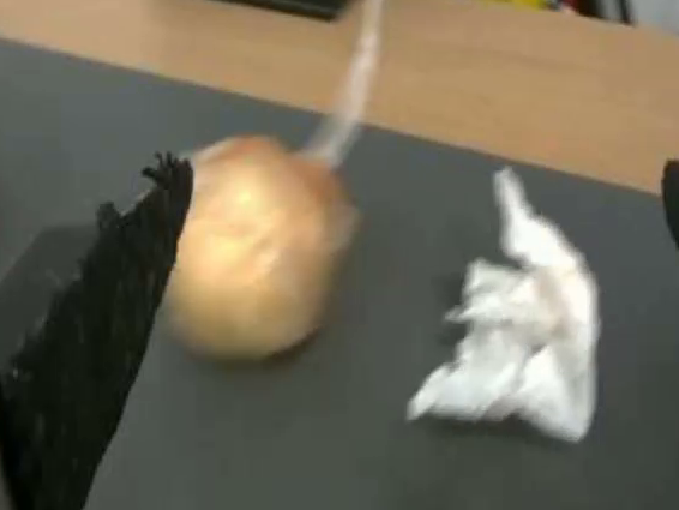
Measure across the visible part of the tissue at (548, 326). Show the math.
Physical size ≈ 5.7 cm
Edges: (461, 294), (597, 345)
Size in the image = √((597 − 461)² + (345 − 294)²) = 145 px
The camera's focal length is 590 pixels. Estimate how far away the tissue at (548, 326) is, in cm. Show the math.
Depth = focal length × physical size ÷ size in the image = 590 × 5.7 ÷ 145 = 23.2 cm
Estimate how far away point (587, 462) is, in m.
0.230
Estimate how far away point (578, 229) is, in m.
0.330
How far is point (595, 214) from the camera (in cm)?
33.9
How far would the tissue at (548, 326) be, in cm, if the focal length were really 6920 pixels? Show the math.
Depth = focal length × physical size ÷ size in the image = 6920 × 5.7 ÷ 145 = 272.0 cm
